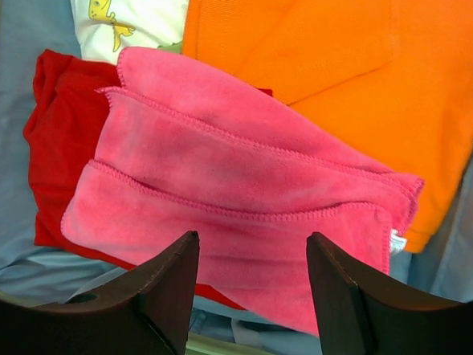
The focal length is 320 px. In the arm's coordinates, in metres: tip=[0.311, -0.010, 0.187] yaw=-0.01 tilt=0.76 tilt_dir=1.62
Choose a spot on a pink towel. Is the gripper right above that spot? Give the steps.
Pink towel: at (238, 204)
Going straight down, the gripper lands at: (260, 211)
Error right in the picture ≈ -0.017 m
Error up in the picture ≈ 0.005 m
Picture right, in the arm's axes = (cos(yaw), sin(yaw)) = (cos(-0.01), sin(-0.01)) = (1.000, -0.010)
Picture up, in the arm's axes = (-sin(yaw), cos(yaw)) = (0.010, 1.000)
Move = error right × picture right + error up × picture up = -0.017 × (1.000, -0.010) + 0.005 × (0.010, 1.000) = (-0.017, 0.005) m
Goal = tip + move = (0.311, -0.010) + (-0.017, 0.005) = (0.294, -0.005) m
Length of the move = √((-0.017)² + 0.005²) = 0.018 m
Lined up (within 0.02 m)? 0.018 < 0.02, so yes
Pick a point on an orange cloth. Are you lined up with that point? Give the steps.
Orange cloth: at (341, 67)
Going straight down, the gripper lands at: (260, 211)
Error right in the picture ≈ 0.062 m
Error up in the picture ≈ 0.108 m
Picture right, in the arm's axes = (cos(yaw), sin(yaw)) = (cos(-0.01), sin(-0.01)) = (1.000, -0.010)
Picture up, in the arm's axes = (-sin(yaw), cos(yaw)) = (0.010, 1.000)
Move = error right × picture right + error up × picture up = 0.062 × (1.000, -0.010) + 0.108 × (0.010, 1.000) = (0.063, 0.107) m
Goal = tip + move = (0.311, -0.010) + (0.063, 0.107) = (0.374, 0.097) m
Length of the move = √(0.063² + 0.107²) = 0.124 m
Lined up (within 0.02 m)? 0.124 ≥ 0.02, so no
